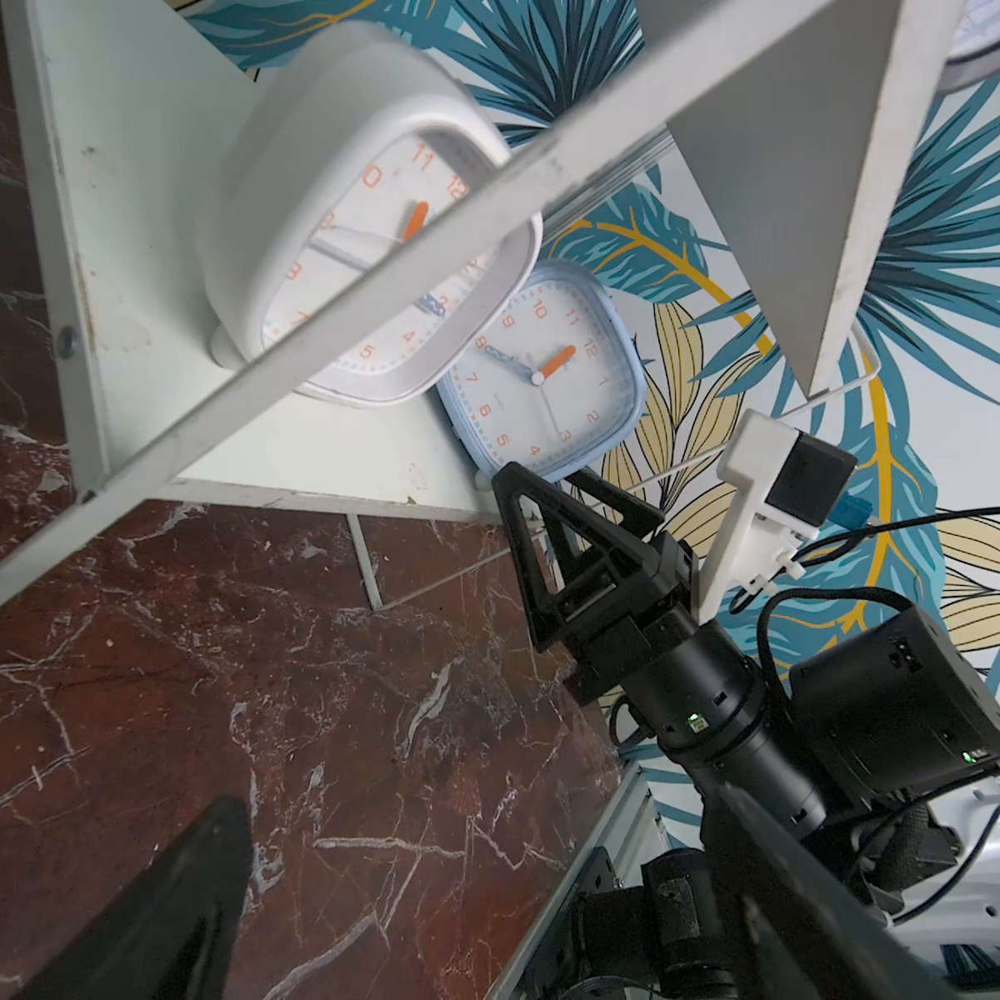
How much must you move, and which ways, to put your fingers on the white clock near (365, 143) (centimeters)? Answer in JSON. Count left and up and forward as positive.
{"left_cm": 2.6, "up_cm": 9.8, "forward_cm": 8.6}

